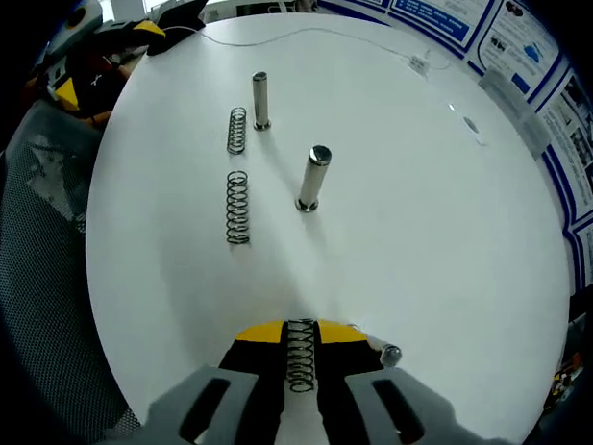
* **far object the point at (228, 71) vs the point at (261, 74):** The point at (228, 71).
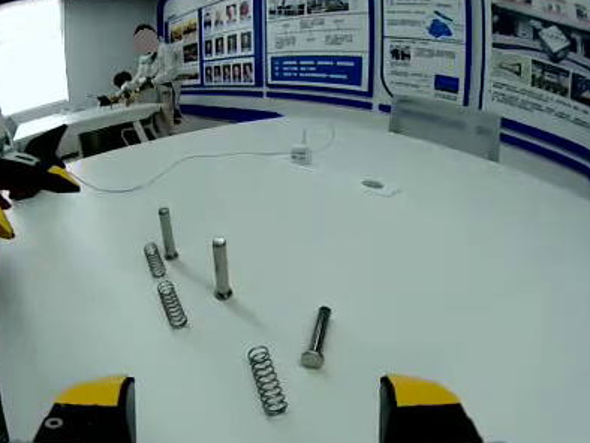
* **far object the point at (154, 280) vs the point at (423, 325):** The point at (154, 280).
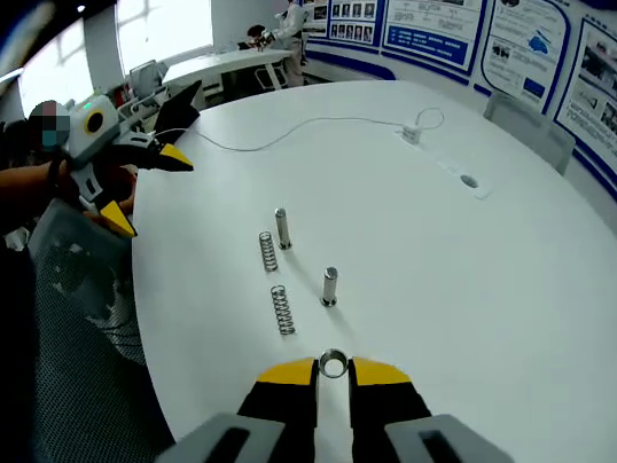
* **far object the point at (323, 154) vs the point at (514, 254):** The point at (323, 154).
